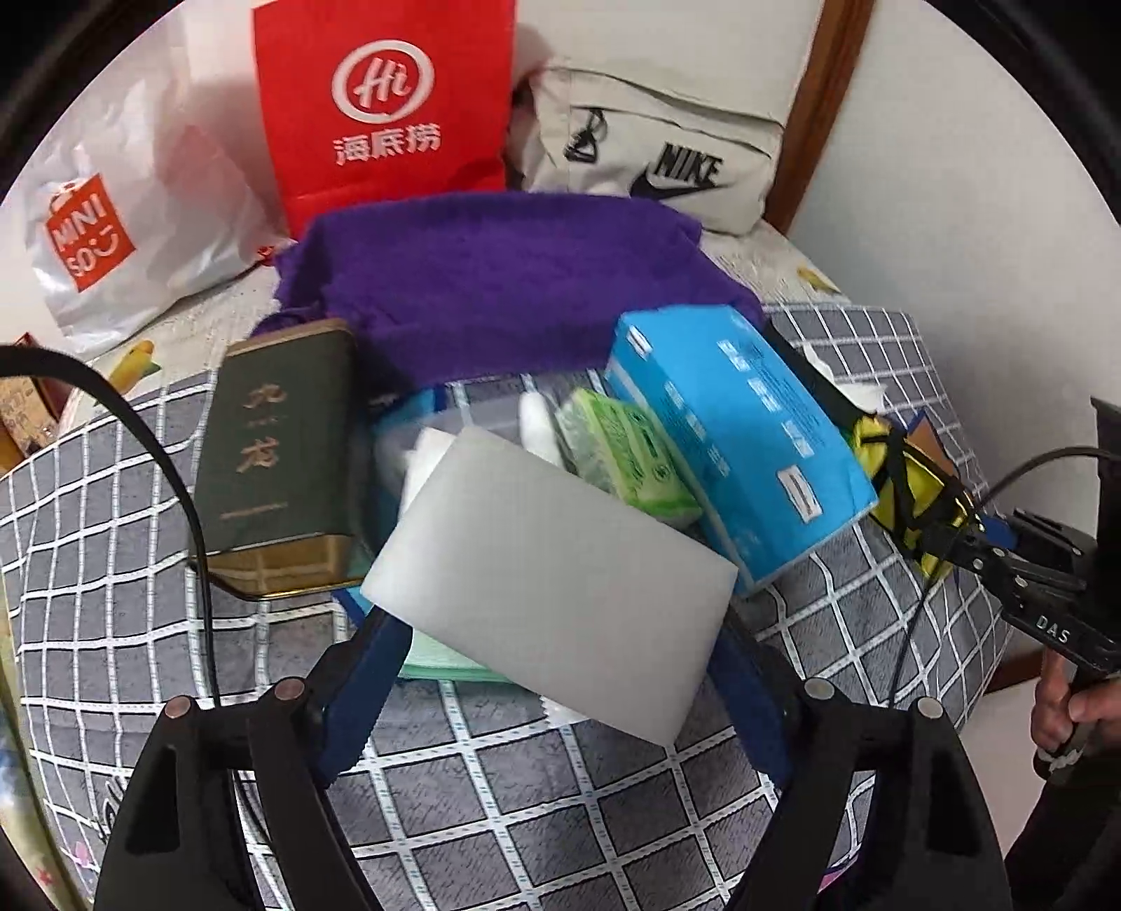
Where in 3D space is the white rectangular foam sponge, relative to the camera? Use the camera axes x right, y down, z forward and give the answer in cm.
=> (0.0, 2.1, 9.2)
